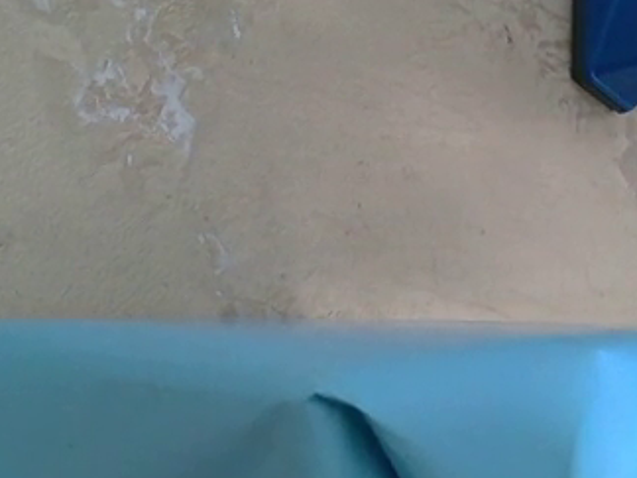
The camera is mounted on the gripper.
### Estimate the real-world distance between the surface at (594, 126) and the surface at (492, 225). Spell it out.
thirteen centimetres

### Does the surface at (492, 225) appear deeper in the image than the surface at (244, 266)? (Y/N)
Y

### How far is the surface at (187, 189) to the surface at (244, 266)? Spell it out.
three centimetres

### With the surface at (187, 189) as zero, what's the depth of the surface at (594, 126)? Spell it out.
twenty-one centimetres

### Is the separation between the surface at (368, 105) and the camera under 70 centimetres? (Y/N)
Y

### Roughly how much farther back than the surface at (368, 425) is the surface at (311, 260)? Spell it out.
twenty centimetres

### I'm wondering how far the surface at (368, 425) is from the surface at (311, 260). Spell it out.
twenty centimetres

